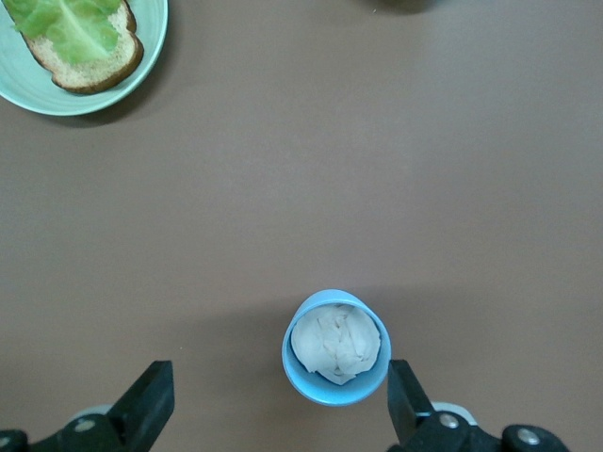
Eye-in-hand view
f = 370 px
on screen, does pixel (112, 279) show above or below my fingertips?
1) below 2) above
2) above

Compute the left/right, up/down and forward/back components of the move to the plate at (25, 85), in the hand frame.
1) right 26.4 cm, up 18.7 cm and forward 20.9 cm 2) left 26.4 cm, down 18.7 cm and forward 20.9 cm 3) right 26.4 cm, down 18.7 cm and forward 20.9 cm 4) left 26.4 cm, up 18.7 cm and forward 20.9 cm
4) left 26.4 cm, up 18.7 cm and forward 20.9 cm

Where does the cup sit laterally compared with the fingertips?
right 1.7 cm

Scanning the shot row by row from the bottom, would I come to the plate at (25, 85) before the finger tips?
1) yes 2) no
2) no

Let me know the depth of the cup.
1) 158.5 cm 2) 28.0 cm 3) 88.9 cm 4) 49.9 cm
2) 28.0 cm

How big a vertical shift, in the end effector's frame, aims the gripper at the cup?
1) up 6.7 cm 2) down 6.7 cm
2) down 6.7 cm

